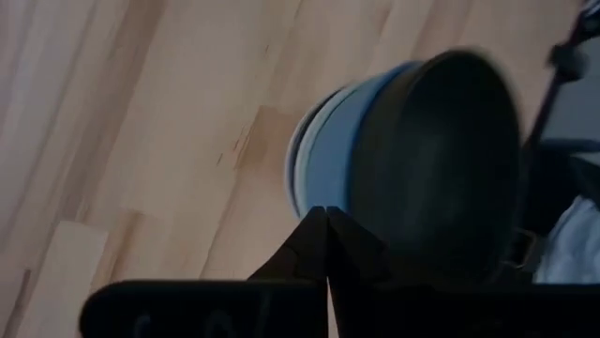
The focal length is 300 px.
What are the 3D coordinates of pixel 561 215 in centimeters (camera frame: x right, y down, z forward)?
(71.2, 11.8, 82.6)

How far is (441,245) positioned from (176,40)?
276 millimetres

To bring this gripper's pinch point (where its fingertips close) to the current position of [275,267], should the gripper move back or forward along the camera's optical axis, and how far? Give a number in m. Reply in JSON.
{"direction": "back", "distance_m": 0.045}

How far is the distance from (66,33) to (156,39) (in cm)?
6.9

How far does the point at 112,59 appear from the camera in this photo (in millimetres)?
263

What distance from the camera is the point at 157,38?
0.270 m

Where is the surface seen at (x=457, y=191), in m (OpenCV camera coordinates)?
(0.106, 0.013, 0.205)

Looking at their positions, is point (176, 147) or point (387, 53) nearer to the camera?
point (176, 147)

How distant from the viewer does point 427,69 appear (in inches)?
6.09

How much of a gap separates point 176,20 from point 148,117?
92mm

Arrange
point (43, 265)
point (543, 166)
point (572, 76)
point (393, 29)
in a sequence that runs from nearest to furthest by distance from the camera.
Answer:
point (43, 265)
point (393, 29)
point (572, 76)
point (543, 166)

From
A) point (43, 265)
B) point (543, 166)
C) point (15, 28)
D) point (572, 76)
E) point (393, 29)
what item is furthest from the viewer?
point (543, 166)

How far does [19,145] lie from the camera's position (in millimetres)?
253

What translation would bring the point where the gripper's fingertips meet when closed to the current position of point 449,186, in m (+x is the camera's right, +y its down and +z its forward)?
(0.089, -0.010, 0.094)

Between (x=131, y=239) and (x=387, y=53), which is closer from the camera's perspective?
(x=131, y=239)

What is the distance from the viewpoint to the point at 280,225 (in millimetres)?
322

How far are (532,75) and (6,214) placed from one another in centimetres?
58.4

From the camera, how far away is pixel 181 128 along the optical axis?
0.284 meters

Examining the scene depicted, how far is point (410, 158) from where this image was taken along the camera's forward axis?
190 mm

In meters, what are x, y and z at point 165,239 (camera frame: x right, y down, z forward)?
(-0.133, 0.065, 0.293)

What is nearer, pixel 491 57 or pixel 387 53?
pixel 387 53

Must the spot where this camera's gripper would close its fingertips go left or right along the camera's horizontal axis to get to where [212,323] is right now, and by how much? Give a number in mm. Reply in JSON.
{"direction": "left", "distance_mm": 21}

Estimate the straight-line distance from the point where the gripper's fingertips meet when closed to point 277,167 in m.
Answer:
0.207

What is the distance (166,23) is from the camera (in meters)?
0.270

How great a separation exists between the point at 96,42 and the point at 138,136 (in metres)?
0.085

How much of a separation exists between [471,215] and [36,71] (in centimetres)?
35.8

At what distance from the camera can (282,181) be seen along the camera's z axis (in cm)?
31.5
